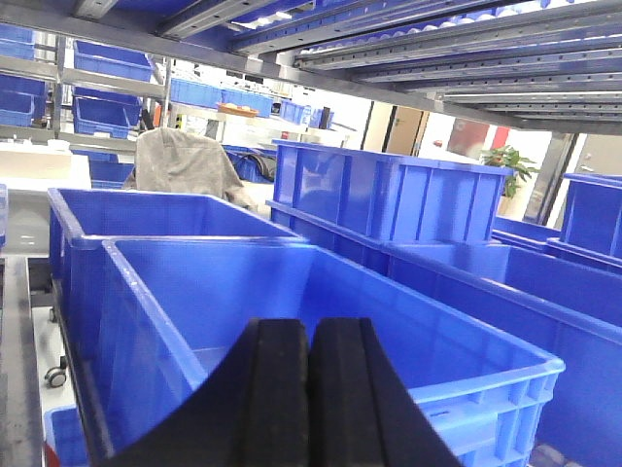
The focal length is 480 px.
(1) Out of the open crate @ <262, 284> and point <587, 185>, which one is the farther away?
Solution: point <587, 185>
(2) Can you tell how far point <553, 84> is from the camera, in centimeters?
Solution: 88.9 centimeters
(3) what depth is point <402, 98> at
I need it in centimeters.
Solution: 124.4 centimeters
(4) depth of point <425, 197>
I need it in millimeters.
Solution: 873 millimeters
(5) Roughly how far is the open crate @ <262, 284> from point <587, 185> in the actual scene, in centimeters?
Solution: 71.4 centimeters
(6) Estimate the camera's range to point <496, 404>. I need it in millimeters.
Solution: 341 millimeters
